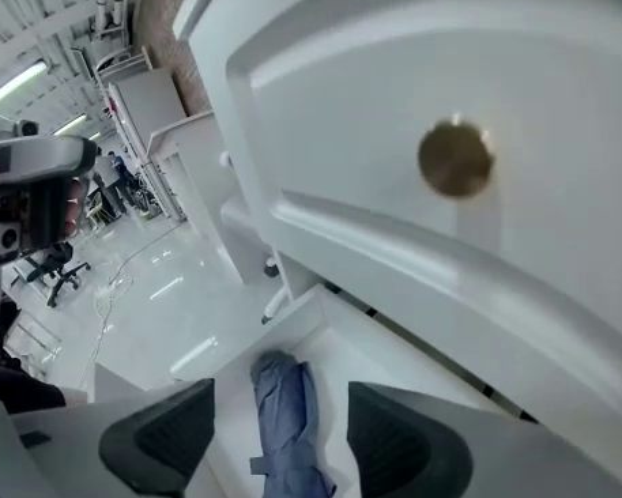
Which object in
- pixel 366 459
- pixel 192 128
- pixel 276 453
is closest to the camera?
pixel 366 459

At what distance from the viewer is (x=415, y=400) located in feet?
0.191

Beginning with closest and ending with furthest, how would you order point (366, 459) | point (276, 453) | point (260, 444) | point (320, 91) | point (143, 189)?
point (366, 459) → point (320, 91) → point (276, 453) → point (260, 444) → point (143, 189)

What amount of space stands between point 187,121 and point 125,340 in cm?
112.4

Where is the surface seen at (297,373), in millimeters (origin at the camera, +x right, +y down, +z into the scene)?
(-15, 164, 241)

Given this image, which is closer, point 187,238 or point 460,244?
point 460,244

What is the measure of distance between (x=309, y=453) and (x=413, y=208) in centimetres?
27.1

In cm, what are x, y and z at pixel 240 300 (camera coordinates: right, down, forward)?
(-33.3, 23.7, 90.9)

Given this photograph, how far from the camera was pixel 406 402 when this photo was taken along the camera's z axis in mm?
58

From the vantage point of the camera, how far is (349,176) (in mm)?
101

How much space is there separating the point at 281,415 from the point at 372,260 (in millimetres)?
220

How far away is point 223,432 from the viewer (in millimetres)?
208

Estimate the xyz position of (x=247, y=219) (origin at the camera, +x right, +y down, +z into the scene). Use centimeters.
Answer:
(-17.5, -8.4, 55.4)

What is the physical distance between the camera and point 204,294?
3.207 feet

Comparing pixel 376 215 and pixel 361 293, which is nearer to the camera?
pixel 376 215

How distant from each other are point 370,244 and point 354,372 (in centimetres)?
23.7

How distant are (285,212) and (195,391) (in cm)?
14.5

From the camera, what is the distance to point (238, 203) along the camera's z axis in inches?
24.24

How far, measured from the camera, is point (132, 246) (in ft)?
5.714

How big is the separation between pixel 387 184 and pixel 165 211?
2.537m

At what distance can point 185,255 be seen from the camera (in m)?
1.339

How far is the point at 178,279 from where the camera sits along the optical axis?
3.689 feet

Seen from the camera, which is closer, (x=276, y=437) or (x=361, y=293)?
(x=361, y=293)
